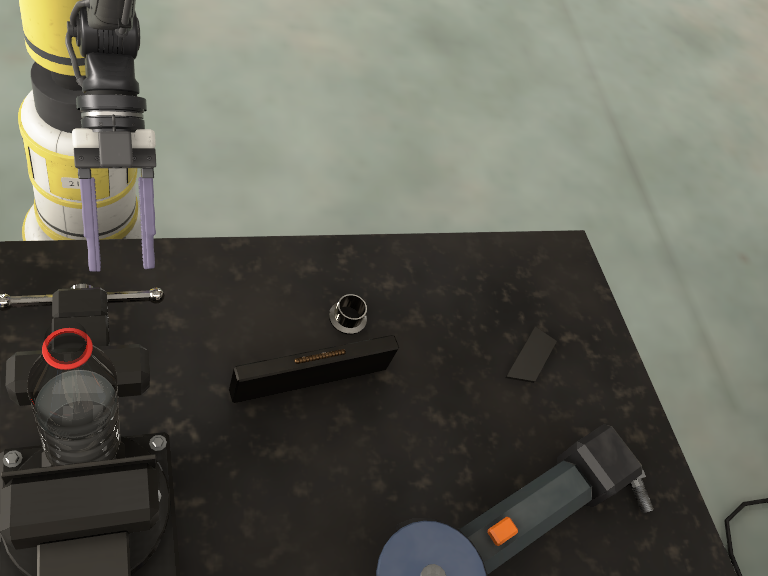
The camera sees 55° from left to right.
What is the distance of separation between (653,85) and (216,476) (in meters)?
2.253

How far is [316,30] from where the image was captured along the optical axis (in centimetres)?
221.9

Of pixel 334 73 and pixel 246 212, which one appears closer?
pixel 246 212

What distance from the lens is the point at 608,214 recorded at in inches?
83.47

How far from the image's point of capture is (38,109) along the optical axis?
1.000 m

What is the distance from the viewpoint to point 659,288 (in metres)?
2.011

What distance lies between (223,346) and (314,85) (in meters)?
1.351

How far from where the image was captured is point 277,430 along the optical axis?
2.810ft

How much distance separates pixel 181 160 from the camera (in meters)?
1.808

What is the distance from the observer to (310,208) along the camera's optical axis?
1.835 metres

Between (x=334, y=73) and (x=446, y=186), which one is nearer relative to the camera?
(x=446, y=186)

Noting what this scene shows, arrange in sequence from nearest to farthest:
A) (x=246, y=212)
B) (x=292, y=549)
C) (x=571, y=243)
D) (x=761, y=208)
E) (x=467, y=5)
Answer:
(x=292, y=549) < (x=571, y=243) < (x=246, y=212) < (x=761, y=208) < (x=467, y=5)

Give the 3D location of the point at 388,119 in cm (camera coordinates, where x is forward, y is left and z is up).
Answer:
(209.0, -1.3, 47.7)

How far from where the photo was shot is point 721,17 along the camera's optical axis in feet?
9.651

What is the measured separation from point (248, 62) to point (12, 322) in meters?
1.394

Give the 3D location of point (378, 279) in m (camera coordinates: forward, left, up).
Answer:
(1.015, 0.008, 0.012)

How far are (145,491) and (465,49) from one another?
203.9 centimetres

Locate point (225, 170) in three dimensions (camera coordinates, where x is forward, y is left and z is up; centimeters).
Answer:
(182.8, 39.3, 29.1)

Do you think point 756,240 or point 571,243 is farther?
point 756,240

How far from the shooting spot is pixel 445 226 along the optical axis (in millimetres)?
1924

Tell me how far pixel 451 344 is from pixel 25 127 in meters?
0.656

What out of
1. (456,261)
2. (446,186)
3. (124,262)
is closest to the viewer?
(124,262)

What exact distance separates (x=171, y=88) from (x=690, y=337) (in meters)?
1.512
